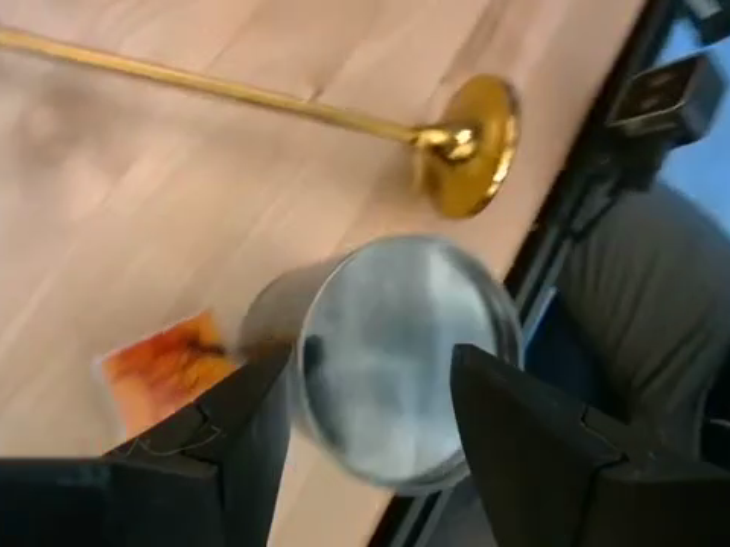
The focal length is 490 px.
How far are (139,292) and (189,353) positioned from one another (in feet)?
0.11

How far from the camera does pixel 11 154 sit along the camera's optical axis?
18.0 centimetres

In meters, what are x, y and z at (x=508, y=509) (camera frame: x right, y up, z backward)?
(0.023, -0.038, -0.081)

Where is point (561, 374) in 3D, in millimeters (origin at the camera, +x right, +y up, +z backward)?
(259, -134, -671)

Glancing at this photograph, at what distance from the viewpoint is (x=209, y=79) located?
198 mm

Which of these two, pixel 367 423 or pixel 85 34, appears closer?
pixel 367 423

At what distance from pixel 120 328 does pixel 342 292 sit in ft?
0.35

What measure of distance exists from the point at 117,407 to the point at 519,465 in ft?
0.57

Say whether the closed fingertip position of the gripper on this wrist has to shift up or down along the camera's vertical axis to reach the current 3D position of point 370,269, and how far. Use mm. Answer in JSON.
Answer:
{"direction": "up", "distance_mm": 21}

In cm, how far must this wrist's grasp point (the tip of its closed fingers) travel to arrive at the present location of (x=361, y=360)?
4.2

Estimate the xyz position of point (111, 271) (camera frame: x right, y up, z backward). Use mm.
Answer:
(-105, 1, -195)

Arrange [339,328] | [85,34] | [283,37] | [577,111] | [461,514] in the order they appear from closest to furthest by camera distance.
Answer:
[339,328] → [85,34] → [283,37] → [461,514] → [577,111]

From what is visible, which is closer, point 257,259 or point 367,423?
point 367,423

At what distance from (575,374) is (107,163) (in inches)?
25.40

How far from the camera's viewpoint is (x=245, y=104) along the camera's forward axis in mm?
224

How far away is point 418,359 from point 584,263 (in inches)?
21.88

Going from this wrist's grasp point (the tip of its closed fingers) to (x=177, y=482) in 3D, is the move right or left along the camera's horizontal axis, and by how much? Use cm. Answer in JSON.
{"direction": "left", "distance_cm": 1.9}

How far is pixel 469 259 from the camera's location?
0.17m

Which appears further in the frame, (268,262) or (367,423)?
(268,262)

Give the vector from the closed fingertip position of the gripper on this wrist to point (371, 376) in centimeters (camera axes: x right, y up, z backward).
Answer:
(0.1, -1.2, -4.3)

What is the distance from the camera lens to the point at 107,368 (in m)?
0.19

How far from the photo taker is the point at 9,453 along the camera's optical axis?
17.5cm

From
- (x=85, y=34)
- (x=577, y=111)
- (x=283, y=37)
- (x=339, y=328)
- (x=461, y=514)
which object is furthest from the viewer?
(x=577, y=111)

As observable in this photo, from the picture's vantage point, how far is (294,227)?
0.764 ft

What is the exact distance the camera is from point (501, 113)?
21.8 cm

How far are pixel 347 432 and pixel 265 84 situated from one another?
165mm

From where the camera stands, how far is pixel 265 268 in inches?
8.88
